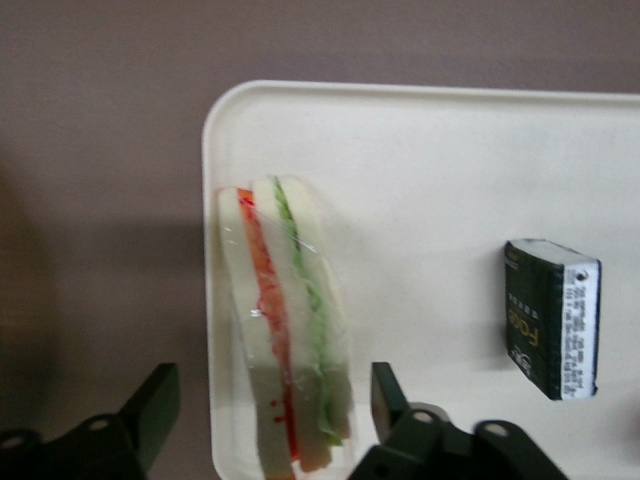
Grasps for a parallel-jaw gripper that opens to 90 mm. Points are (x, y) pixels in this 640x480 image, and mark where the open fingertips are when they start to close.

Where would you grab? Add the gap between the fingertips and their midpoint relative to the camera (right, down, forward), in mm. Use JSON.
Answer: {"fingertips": [[478, 339], [608, 328]], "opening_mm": 77, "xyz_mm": [131, 53, 230]}

